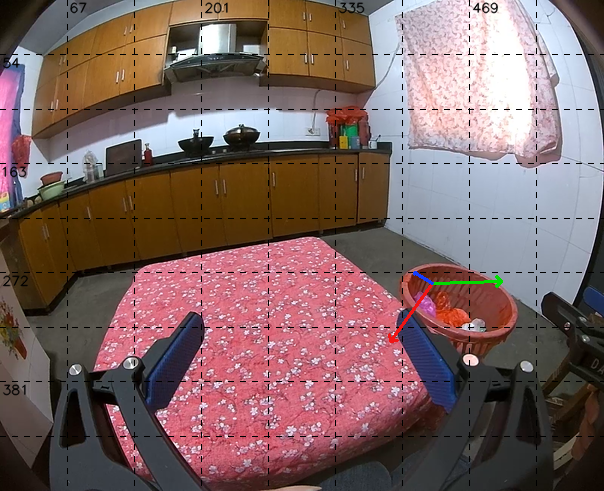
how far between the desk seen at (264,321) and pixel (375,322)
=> 0.180 m
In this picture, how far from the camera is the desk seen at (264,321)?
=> 0.358 m
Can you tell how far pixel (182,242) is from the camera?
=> 1.647 m
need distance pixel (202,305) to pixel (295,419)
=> 0.278 m
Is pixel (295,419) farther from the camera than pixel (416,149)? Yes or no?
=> no
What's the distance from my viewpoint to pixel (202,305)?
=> 0.397 m
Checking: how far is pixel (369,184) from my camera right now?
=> 2.025 m
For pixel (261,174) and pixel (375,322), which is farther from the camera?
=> pixel (261,174)
